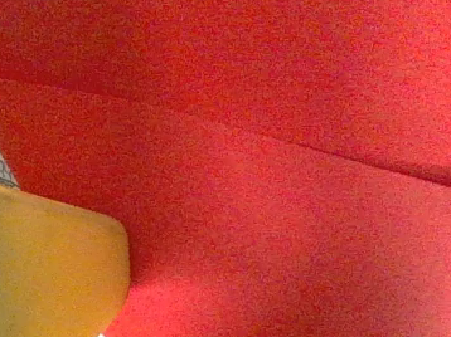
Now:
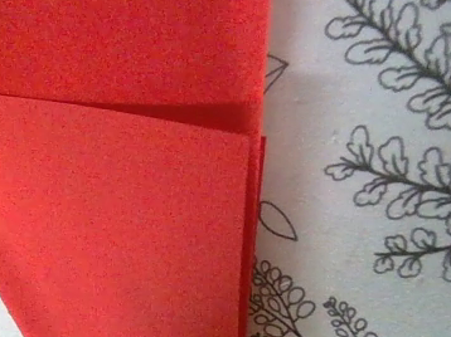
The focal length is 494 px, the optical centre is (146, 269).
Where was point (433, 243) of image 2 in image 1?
out of view
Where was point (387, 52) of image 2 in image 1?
out of view
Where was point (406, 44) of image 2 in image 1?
out of view
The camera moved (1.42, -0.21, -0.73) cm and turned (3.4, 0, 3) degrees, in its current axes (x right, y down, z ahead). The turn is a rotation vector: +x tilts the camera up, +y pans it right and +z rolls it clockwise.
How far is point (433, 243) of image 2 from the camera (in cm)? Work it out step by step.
In image 1: out of view, so can't triangulate
Depth ≈ 5.8 cm
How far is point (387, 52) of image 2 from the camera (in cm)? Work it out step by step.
In image 1: out of view, so can't triangulate
Depth ≈ 5.6 cm
